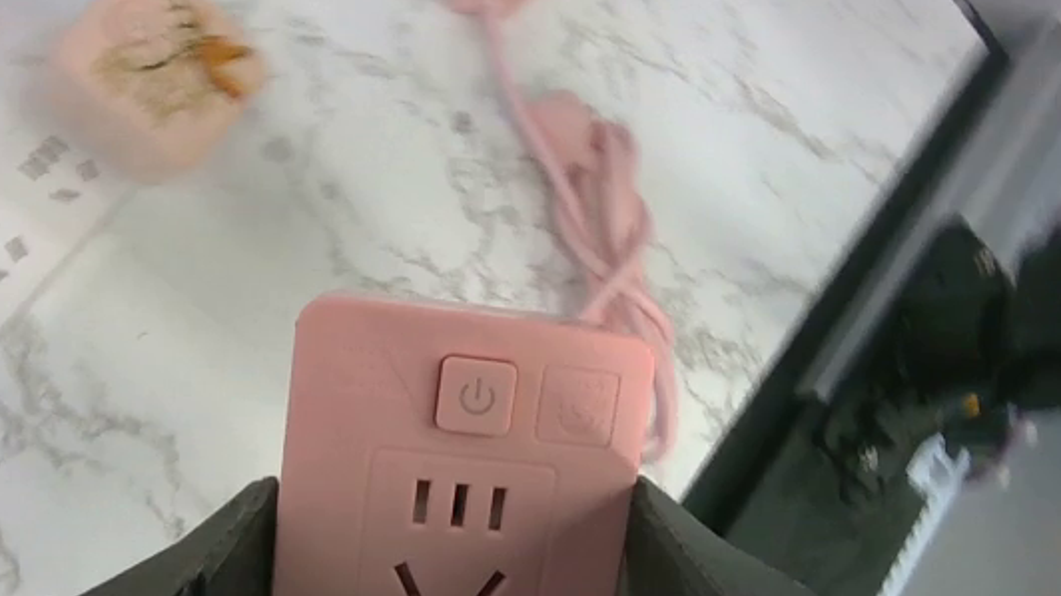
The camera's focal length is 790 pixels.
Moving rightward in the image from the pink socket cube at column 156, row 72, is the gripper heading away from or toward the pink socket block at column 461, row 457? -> toward
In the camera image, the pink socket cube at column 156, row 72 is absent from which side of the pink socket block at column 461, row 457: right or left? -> right
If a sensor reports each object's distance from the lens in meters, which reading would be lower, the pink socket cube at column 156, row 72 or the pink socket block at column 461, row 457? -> the pink socket block
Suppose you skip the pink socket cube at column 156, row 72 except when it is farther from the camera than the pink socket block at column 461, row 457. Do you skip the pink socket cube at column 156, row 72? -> no
